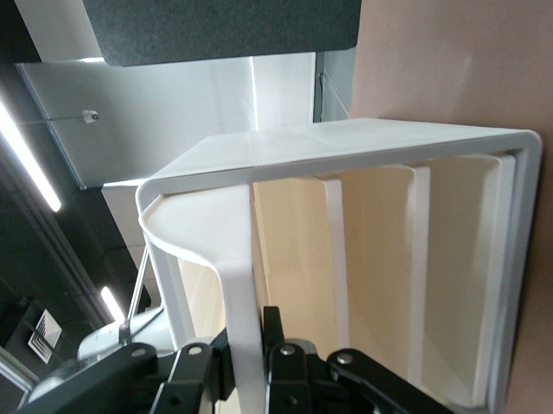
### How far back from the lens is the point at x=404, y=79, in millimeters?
451 mm

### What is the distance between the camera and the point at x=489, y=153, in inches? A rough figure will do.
10 in

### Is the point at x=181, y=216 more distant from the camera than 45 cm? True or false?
false

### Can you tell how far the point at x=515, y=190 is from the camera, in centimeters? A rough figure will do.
25 cm

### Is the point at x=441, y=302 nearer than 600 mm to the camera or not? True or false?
true

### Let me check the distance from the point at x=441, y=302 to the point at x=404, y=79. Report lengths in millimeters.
292 mm

